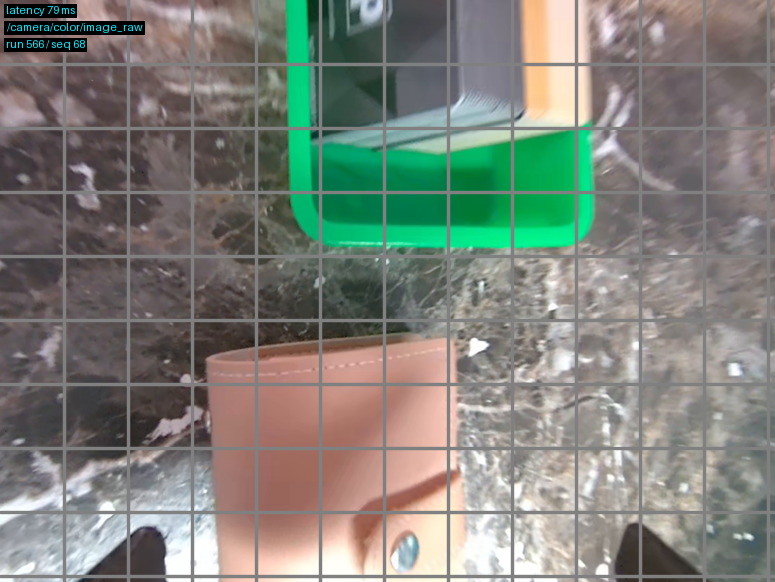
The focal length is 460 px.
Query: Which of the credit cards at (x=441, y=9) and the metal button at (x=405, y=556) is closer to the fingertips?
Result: Between the metal button at (x=405, y=556) and the credit cards at (x=441, y=9), the end effector is closest to the metal button.
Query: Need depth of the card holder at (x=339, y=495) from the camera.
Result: The z-distance from the camera to the card holder at (x=339, y=495) is 126 mm.
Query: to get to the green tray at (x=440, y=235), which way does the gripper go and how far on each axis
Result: The end effector reaches the green tray at (x=440, y=235) with its fingertips after moving 17 mm to the right, 42 mm up and 59 mm forward.
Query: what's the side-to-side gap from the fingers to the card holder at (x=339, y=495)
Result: The left/right displacement of the card holder at (x=339, y=495) relative to the tool tip is 12 mm to the left.
